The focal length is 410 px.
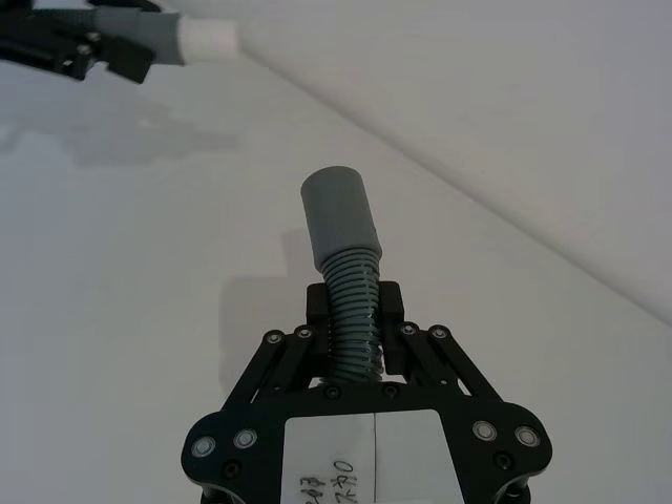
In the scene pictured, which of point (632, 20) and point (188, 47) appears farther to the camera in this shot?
point (632, 20)

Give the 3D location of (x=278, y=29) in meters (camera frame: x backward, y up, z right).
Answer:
(-0.366, 0.199, -0.053)

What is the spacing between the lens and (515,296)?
298 millimetres

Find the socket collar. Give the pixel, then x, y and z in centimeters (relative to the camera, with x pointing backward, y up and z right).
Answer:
(339, 216), at (-17.0, 1.4, 0.1)

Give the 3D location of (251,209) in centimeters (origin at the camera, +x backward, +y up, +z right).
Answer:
(-29.5, 3.0, -6.2)

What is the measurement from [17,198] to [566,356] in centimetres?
37.4

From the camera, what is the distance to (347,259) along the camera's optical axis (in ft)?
0.54

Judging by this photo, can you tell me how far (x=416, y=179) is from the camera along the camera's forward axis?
1.154 ft

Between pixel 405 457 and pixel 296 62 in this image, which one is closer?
pixel 405 457

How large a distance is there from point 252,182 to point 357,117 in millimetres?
134

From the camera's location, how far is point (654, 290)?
334 millimetres

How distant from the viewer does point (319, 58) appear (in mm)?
366

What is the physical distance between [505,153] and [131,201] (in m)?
0.29

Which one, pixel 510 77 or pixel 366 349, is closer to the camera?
pixel 366 349

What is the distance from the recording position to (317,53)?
1.188 ft

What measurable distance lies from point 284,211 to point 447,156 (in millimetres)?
163

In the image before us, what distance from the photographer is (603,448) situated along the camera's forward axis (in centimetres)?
24.3

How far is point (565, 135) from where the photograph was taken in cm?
30.8
